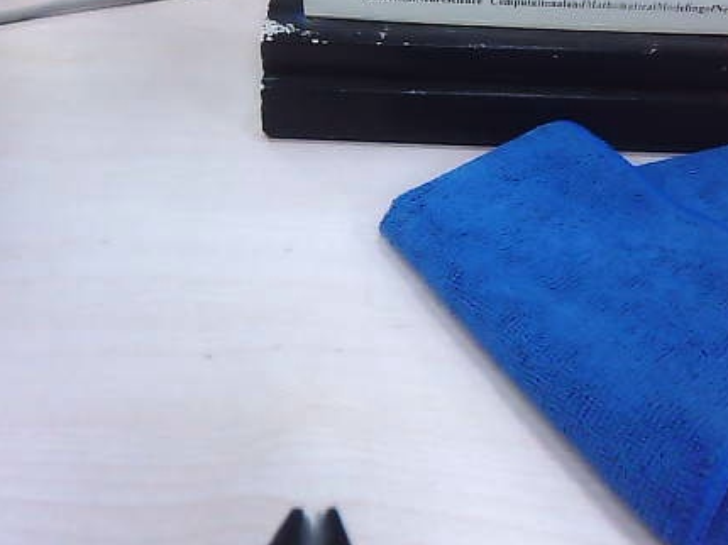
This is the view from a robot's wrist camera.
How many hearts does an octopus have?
An octopus has three hearts.
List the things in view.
Blue cloth, black-edged object, pale surface, gripper tips
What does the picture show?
A folded blue cloth lies on a pale wood-grain surface next to a worn black object with a printed panel, with dark gripper tips at the bottom edge.
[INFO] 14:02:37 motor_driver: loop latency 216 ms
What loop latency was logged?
The logged loop latency was 216 ms.
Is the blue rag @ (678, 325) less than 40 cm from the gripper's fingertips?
Yes
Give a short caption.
Blue cloth on a pale tabletop
